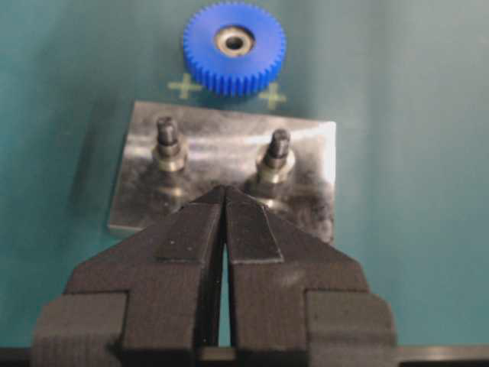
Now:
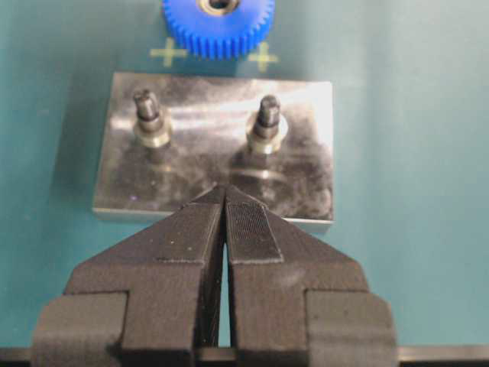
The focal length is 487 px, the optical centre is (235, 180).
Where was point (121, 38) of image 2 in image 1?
[142, 71]
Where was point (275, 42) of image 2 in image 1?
[284, 84]
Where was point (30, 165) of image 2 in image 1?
[49, 182]
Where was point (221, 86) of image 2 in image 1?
[233, 119]
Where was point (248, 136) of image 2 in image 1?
[258, 165]
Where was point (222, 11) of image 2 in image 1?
[237, 52]
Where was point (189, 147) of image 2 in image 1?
[201, 174]
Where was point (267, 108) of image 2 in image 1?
[278, 140]
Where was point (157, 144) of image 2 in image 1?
[172, 169]
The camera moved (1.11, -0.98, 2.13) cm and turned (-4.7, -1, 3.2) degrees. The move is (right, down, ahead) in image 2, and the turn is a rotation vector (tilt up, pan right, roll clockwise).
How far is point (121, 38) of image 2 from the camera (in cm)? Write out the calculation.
In image 1: (142, 71)
Lens distortion: small
Without the rotation = (142, 71) rotated by (4.7, 1, -3.2) degrees = (142, 34)
Disparity in x = 142 - 121 = 21 px
Pixels from centre = 142 - 235 = -93 px
Depth = (focal length * move right - pixels from centre * move ahead) / disparity = (487 * 1.11 - (-93) * 2.13) / 21 = (540.57 - (-198.09)) / 21 = 738.66 / 21 = 35.2 cm
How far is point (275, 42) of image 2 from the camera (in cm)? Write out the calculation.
In image 1: (284, 84)
Lens distortion: small
Without the rotation = (284, 84) rotated by (4.7, 1, -3.2) degrees = (287, 39)
Disparity in x = 287 - 275 = 12 px
Pixels from centre = 287 - 235 = 52 px
Depth = (focal length * move right - pixels from centre * move ahead) / disparity = (487 * 1.11 - 52 * 2.13) / 12 = (540.57 - 110.76) / 12 = 429.81 / 12 = 35.8 cm
